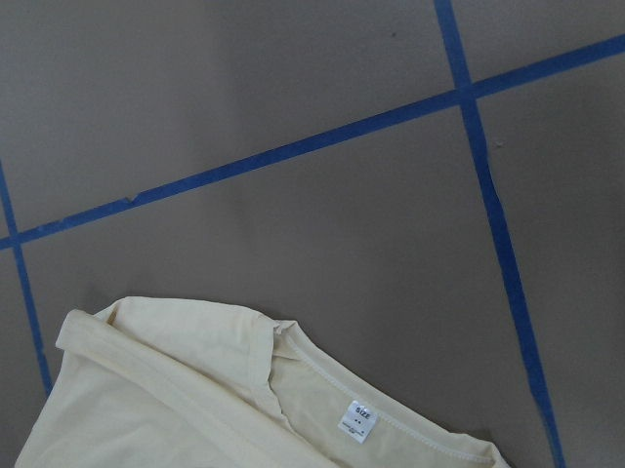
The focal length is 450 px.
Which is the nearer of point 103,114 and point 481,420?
point 481,420

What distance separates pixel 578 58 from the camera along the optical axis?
266 millimetres

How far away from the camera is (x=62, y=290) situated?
1.271 ft

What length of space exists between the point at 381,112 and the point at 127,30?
21.3 centimetres

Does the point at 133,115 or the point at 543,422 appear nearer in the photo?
the point at 543,422

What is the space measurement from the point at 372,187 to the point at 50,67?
292mm

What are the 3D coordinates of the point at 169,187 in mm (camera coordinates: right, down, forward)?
(-112, -35, 350)

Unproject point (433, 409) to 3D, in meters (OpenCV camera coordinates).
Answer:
(0.079, 0.118, 0.300)

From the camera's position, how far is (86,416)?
0.36 metres

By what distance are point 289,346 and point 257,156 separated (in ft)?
0.46

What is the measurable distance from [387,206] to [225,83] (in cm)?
15.0

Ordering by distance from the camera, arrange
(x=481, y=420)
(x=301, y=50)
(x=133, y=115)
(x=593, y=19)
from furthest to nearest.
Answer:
(x=133, y=115) > (x=301, y=50) > (x=481, y=420) > (x=593, y=19)

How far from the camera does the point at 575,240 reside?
271 millimetres

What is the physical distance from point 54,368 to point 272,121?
291mm

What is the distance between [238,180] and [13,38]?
251mm

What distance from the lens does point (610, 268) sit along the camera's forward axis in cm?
26.6

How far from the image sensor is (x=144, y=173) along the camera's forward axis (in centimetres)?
35.6

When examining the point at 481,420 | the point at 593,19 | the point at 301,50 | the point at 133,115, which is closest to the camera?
the point at 593,19

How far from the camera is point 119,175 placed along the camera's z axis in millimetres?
363

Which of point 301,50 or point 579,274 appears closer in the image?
point 579,274

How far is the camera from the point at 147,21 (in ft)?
1.14

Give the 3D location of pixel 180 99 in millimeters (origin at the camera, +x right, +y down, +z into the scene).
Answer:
(-102, -101, 343)

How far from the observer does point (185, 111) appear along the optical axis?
13.49 inches
